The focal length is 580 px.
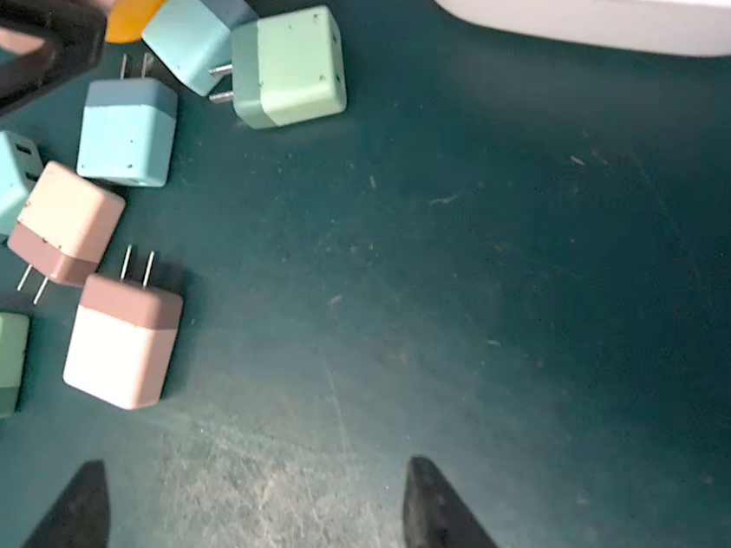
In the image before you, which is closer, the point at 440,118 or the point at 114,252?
the point at 440,118

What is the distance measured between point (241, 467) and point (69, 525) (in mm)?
172

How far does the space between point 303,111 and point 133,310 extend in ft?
0.356

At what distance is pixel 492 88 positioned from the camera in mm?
249

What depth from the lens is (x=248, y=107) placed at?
24.2 centimetres

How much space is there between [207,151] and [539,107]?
0.146 m

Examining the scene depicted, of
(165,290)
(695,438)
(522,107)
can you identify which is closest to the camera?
(695,438)

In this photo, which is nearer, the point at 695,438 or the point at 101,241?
the point at 695,438

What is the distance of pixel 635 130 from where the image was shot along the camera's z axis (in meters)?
0.237

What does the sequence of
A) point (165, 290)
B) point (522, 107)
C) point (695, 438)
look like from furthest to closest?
point (165, 290) → point (522, 107) → point (695, 438)

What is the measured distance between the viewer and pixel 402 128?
25.4 cm

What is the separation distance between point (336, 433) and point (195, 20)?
0.180 metres

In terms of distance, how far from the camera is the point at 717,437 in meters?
0.223

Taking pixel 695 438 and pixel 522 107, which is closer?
pixel 695 438

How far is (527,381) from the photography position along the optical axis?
0.235 metres

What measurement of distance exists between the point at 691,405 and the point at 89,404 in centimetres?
23.8

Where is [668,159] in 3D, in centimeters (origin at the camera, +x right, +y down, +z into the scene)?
(10.5, -4.0, 23.4)

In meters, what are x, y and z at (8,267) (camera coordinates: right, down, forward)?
(-0.193, -0.002, 0.287)

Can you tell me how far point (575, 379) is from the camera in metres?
0.232

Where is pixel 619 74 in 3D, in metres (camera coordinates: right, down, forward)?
(0.094, -0.073, 0.239)

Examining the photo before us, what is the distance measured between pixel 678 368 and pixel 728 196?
0.190 feet

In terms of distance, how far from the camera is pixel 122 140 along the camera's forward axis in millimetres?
252

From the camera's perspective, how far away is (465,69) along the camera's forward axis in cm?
25.1
